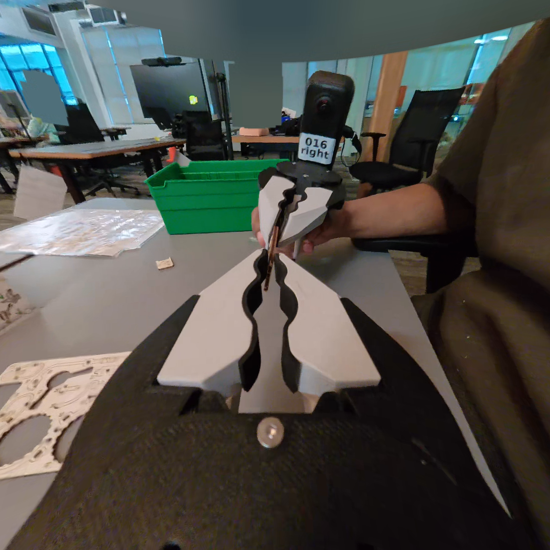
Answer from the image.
**distance camera the spot at pixel 451,348
Reply in plain English.**
It's about 0.216m away.

**Along the viewing direction, how far away is the spot at pixel 252,162? Reply in plain English.**
0.565m.

**distance camera the spot at pixel 296,357
Reply in plain English.**
0.071m.

**Need the camera-distance difference: the spot at pixel 352,73 minus the spot at pixel 443,115. Reply in plain English.**
The spot at pixel 352,73 is farther by 2.944m.

**The spot at pixel 273,259 and the spot at pixel 69,10: which is further from the camera? Reply in plain English.**
The spot at pixel 69,10, it's more distant.

